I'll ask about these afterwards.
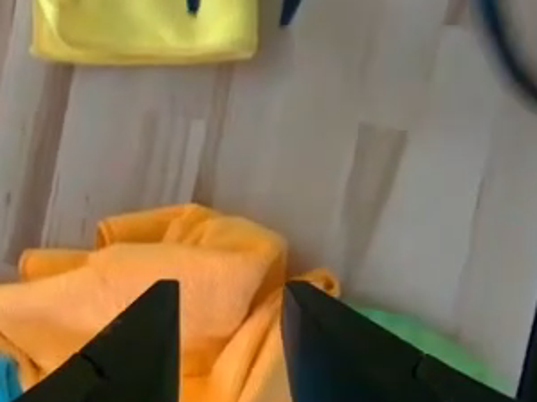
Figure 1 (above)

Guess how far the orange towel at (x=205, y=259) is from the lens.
29.8 cm
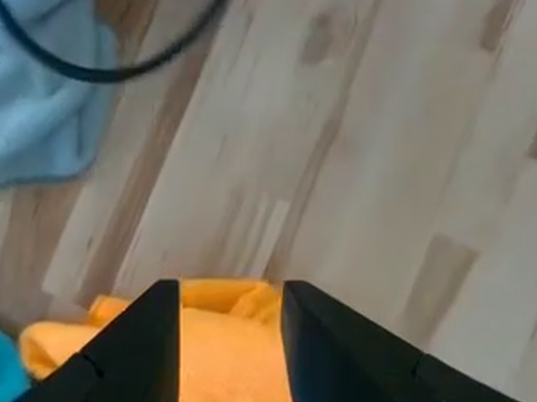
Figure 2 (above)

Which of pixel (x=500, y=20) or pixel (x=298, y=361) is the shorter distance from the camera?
pixel (x=298, y=361)
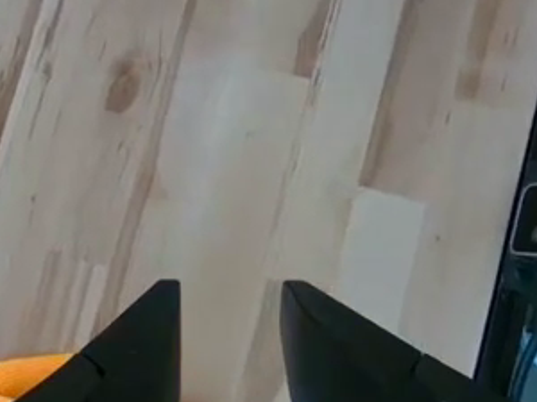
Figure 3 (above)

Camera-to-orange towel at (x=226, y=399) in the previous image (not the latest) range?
32.9 cm
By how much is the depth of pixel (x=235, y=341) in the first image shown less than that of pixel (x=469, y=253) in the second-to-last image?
7.5 cm
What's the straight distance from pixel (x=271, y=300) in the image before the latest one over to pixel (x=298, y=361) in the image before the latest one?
26.7 cm
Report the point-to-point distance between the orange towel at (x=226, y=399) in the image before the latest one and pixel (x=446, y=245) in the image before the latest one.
17.5 cm
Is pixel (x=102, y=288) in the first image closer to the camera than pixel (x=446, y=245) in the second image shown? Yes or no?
yes
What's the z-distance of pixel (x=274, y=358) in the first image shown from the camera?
31.4 cm
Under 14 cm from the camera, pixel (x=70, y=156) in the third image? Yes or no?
no
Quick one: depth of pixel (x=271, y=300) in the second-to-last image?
36.0 cm
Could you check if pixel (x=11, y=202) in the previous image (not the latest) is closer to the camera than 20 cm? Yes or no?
no
